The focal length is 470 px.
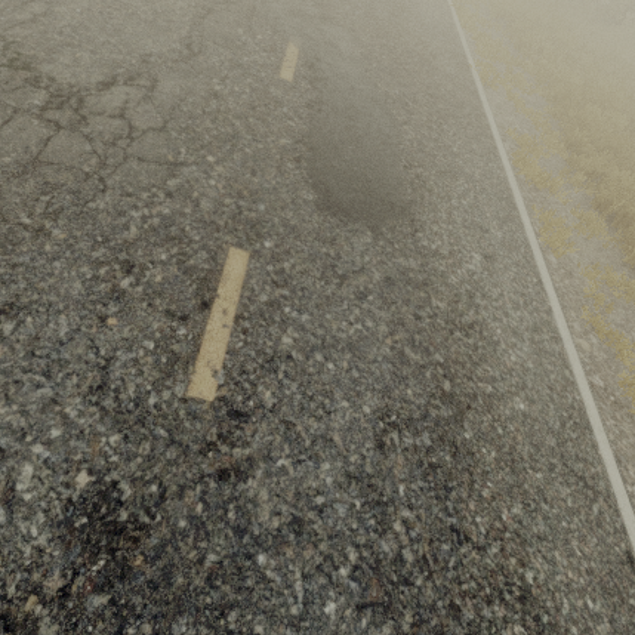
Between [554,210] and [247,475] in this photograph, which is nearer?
[247,475]

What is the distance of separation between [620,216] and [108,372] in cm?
824

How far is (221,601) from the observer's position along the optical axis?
2.34 meters

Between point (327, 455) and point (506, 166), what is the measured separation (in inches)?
245

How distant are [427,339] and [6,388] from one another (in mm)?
3242

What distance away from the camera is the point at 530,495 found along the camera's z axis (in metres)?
3.68

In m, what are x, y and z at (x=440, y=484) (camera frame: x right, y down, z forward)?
(0.86, 1.19, 3.37)

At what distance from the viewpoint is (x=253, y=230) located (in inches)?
168

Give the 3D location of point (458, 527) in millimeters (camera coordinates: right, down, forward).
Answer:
(940, 1426, 3212)

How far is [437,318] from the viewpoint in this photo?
4533 millimetres

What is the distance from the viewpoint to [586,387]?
16.1 ft

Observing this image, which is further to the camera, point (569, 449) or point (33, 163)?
point (569, 449)

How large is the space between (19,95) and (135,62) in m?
1.49

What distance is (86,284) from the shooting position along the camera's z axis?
3.23 m

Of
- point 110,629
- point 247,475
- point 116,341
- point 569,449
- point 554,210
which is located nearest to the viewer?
point 110,629

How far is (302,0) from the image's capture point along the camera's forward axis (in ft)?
28.1

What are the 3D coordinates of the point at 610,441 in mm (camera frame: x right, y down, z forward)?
(2752, 1190, 4657)

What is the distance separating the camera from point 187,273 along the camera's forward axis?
3.65 metres

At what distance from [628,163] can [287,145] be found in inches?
291

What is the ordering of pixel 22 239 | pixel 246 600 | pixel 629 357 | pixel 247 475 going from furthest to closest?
pixel 629 357
pixel 22 239
pixel 247 475
pixel 246 600

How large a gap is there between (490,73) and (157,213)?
8.76 metres

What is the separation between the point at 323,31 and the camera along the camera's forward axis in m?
8.02

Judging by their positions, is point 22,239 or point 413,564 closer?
point 413,564
